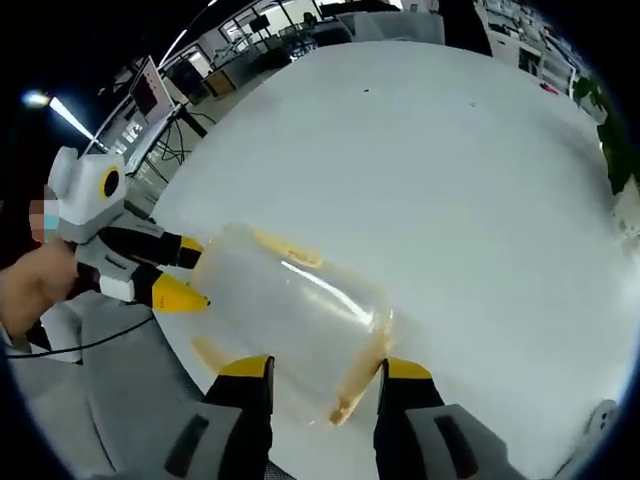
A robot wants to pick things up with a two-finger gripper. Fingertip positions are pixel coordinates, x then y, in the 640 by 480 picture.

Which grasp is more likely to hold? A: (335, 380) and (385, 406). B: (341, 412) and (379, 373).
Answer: A

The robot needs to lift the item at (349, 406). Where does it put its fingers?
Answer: [[347, 387], [373, 400]]

